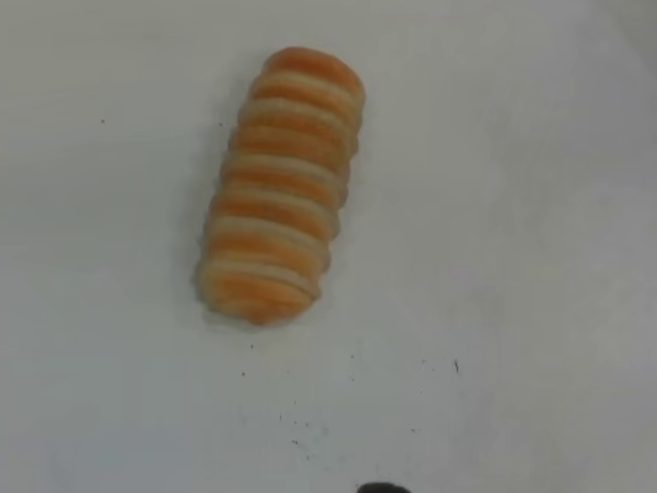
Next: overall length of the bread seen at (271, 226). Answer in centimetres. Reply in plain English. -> Lengthwise, the bread seen at (271, 226) comes in at around 14.3 cm.
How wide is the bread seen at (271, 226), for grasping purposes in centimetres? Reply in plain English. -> In reality, the bread seen at (271, 226) is 6.2 cm wide.
